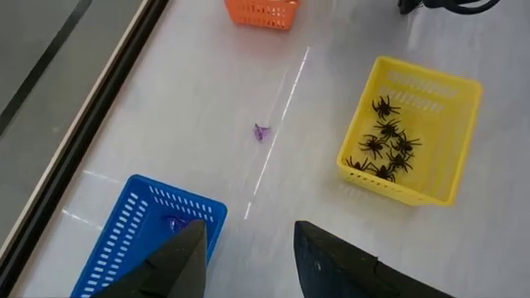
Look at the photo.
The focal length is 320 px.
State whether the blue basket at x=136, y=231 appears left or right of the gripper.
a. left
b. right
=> a. left
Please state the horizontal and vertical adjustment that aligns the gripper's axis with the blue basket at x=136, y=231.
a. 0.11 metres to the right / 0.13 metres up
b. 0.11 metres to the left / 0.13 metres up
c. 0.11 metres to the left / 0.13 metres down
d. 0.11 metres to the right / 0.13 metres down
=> c. 0.11 metres to the left / 0.13 metres down
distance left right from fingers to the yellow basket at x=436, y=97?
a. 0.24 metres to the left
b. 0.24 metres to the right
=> b. 0.24 metres to the right
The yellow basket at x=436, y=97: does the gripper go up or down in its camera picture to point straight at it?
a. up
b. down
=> a. up
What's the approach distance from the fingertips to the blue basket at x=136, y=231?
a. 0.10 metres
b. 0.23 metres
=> b. 0.23 metres
